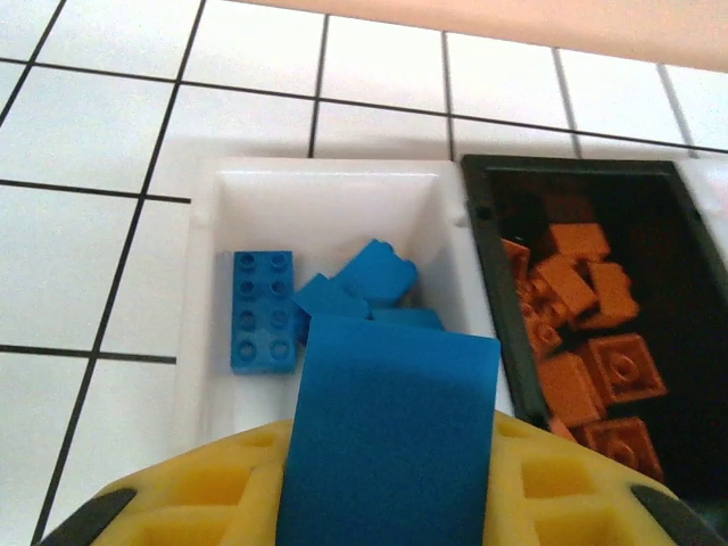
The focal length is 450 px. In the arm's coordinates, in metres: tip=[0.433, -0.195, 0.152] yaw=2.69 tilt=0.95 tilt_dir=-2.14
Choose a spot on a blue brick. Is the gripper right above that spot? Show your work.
Blue brick: pixel (387, 421)
Going straight down, the gripper lands at: (368, 439)
Error right in the picture ≈ -0.001 m
Error up in the picture ≈ -0.002 m
Picture right, in the arm's axes = (cos(yaw), sin(yaw)) = (cos(2.69), sin(2.69)) = (-0.900, 0.436)
Picture up, in the arm's axes = (-sin(yaw), cos(yaw)) = (-0.436, -0.900)
Move = error right × picture right + error up × picture up = -0.001 × (-0.900, 0.436) + (-0.002) × (-0.436, -0.900) = (0.002, 0.001) m
Target = tip + move = (0.433, -0.195) + (0.002, 0.001) = (0.435, -0.194) m
Length of the move = √(0.002² + 0.001²) = 0.002 m
Lined up (within 0.02 m)? 0.002 < 0.02, so yes
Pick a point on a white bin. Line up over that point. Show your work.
White bin: pixel (331, 171)
Going straight down, the gripper lands at: (368, 439)
Error right in the picture ≈ -0.006 m
Error up in the picture ≈ 0.124 m
Picture right, in the arm's axes = (cos(yaw), sin(yaw)) = (cos(2.69), sin(2.69)) = (-0.900, 0.436)
Picture up, in the arm's axes = (-sin(yaw), cos(yaw)) = (-0.436, -0.900)
Move = error right × picture right + error up × picture up = -0.006 × (-0.900, 0.436) + 0.124 × (-0.436, -0.900) = (-0.049, -0.114) m
Target = tip + move = (0.433, -0.195) + (-0.049, -0.114) = (0.384, -0.309) m
Length of the move = √((-0.049)² + (-0.114)²) = 0.124 m
Lined up before the move (within 0.02 m)? 0.124 ≥ 0.02, so no
